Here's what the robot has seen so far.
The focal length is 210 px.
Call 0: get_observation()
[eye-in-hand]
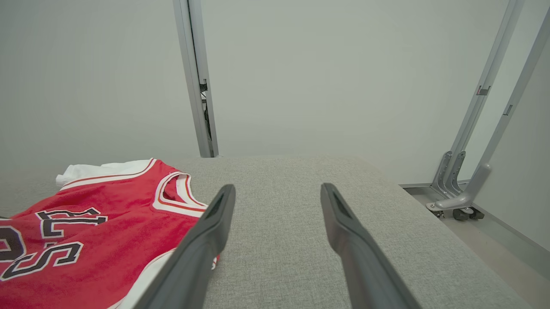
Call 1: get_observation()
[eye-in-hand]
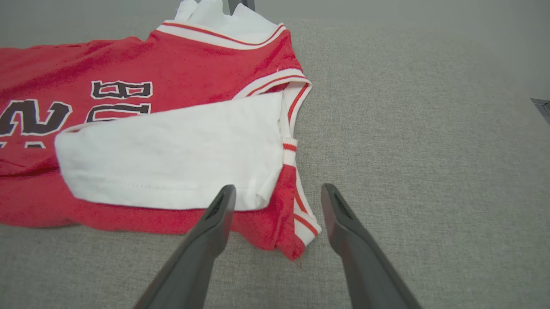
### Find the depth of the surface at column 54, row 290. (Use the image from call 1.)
The surface at column 54, row 290 has a depth from the camera of 0.118 m.

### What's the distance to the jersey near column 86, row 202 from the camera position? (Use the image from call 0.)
From the lens, the jersey near column 86, row 202 is about 0.285 m away.

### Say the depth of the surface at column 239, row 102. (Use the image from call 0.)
The estimated depth of the surface at column 239, row 102 from the camera is 0.695 m.

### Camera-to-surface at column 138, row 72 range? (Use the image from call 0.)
From where the picture was taken, the surface at column 138, row 72 is about 0.612 m away.

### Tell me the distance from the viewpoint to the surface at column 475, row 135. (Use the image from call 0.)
The surface at column 475, row 135 sits 0.829 m from the camera.

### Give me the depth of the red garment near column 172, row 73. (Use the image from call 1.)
Relative to the camera, the red garment near column 172, row 73 sits at a depth of 0.203 m.

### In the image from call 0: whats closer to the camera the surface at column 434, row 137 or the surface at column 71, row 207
Checking the surface at column 434, row 137 against the surface at column 71, row 207, the one with less depth is the surface at column 71, row 207.

